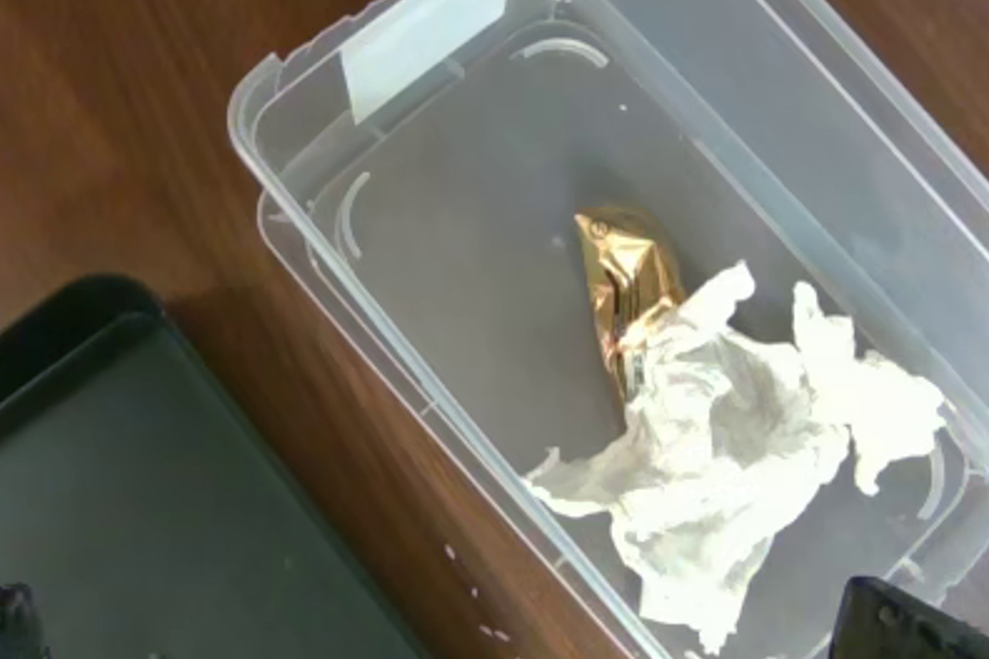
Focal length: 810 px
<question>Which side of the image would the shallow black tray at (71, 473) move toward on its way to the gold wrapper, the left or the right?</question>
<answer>Right</answer>
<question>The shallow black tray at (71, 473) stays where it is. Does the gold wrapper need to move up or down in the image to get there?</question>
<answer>Down</answer>
